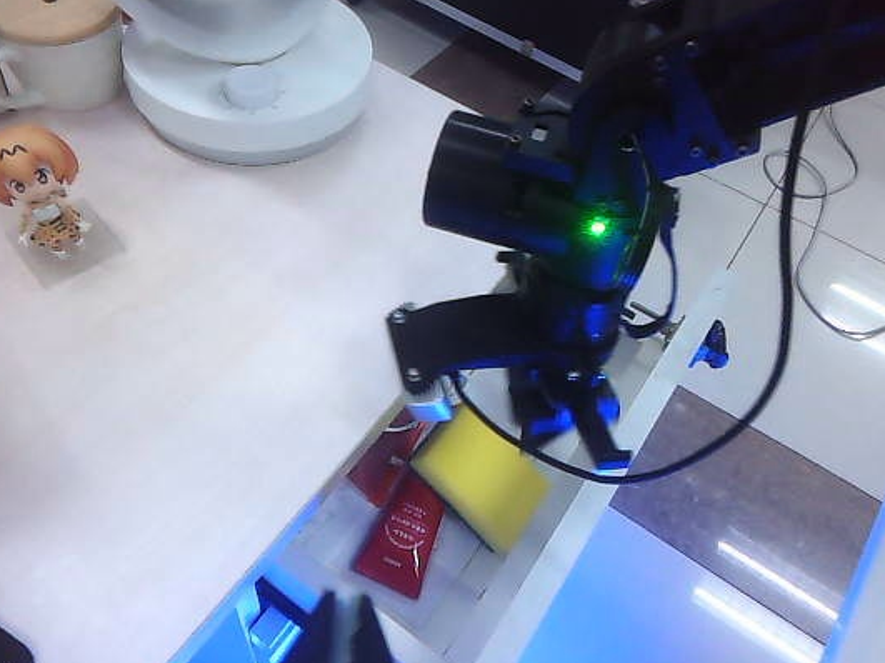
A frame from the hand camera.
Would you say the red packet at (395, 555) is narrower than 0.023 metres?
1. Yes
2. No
2
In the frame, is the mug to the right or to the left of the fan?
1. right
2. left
2
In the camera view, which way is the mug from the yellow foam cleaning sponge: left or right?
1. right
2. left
2
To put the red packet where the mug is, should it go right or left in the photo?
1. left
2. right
1
